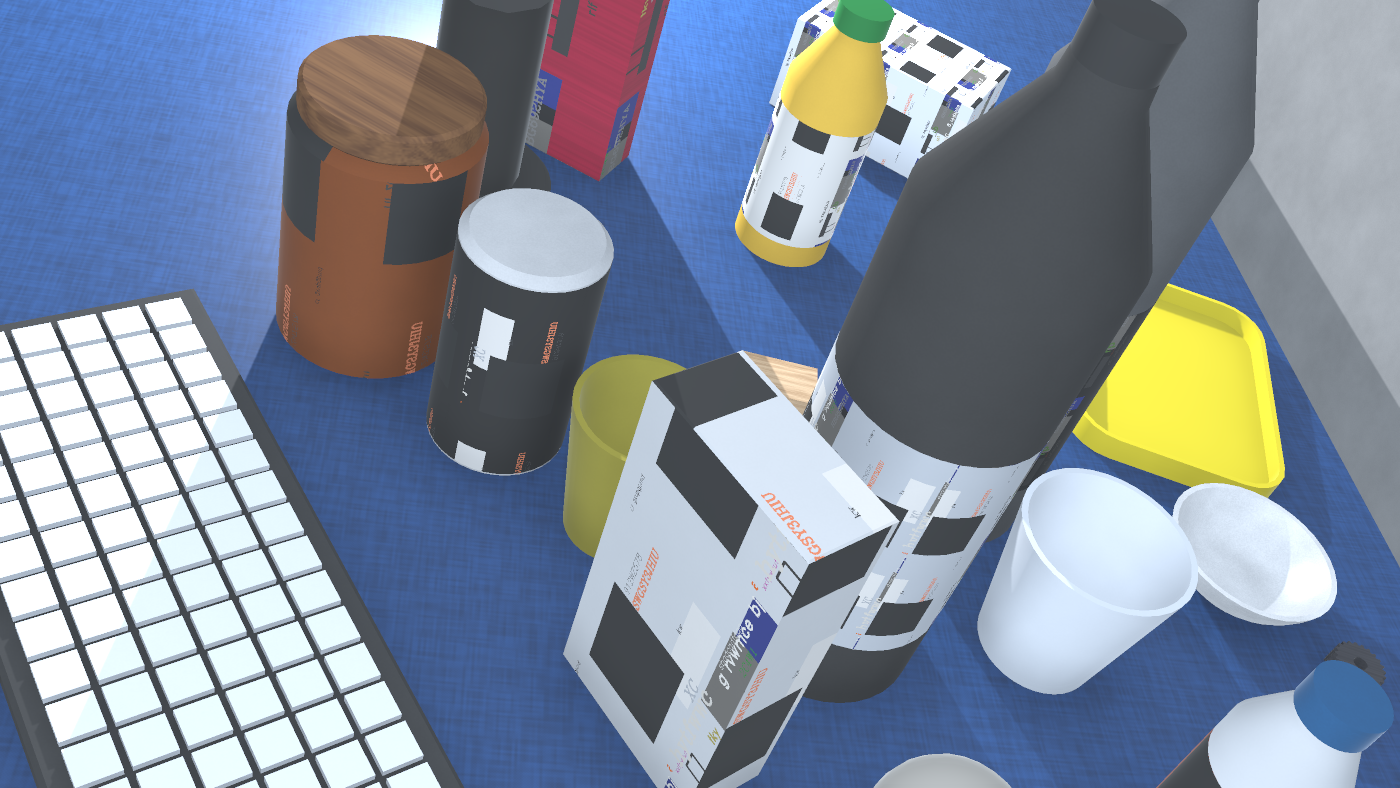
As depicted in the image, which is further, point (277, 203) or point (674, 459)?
point (277, 203)

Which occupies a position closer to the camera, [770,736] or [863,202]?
[770,736]

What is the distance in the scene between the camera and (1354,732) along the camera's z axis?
0.47m

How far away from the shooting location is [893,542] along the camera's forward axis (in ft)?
1.67

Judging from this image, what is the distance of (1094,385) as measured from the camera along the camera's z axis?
0.61 m

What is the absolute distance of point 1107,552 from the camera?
630 mm

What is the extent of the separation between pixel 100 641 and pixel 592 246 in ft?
0.80

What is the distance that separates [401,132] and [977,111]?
44.3 cm

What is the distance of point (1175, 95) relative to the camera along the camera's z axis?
0.51m

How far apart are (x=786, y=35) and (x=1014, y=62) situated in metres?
0.20

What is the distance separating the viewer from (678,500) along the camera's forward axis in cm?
46.3

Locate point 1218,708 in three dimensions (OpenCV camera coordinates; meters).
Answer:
(0.246, 0.149, 0.639)

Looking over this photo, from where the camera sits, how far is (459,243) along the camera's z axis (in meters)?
0.55

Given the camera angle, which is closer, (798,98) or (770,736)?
(770,736)

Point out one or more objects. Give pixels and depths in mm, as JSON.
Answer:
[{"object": "bottle", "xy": [988, 321], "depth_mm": 436}]

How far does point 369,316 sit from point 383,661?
0.17 m

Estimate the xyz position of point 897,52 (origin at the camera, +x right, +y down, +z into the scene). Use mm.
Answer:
(129, -223, 879)

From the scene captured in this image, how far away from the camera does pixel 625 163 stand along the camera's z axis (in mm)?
830
